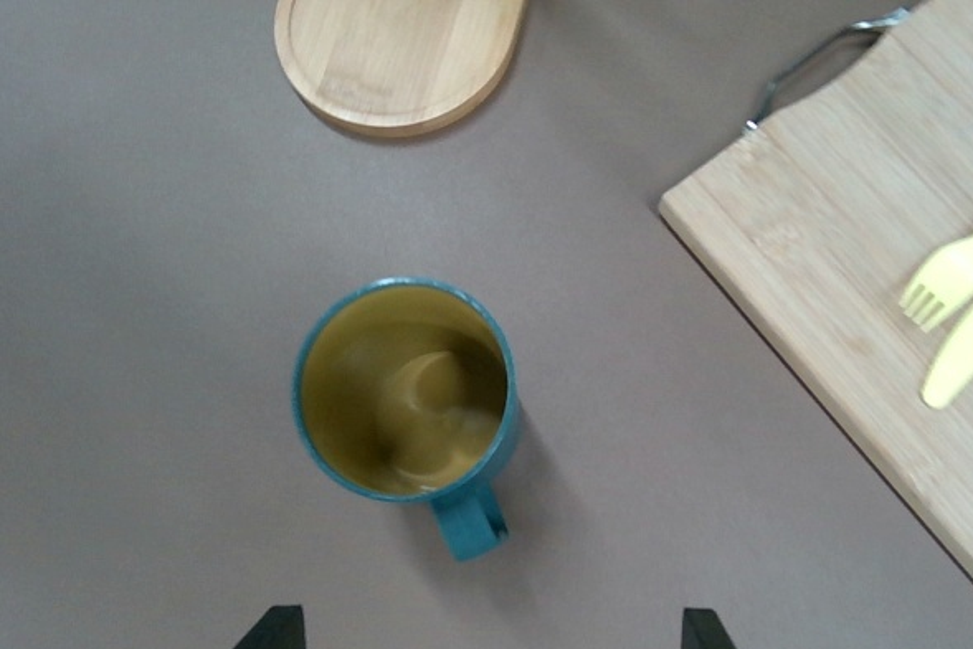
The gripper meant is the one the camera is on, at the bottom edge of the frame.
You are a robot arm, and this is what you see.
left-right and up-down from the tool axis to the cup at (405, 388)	left by 5.6 centimeters, up by 5.5 centimeters
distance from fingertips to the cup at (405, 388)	18.7 centimeters
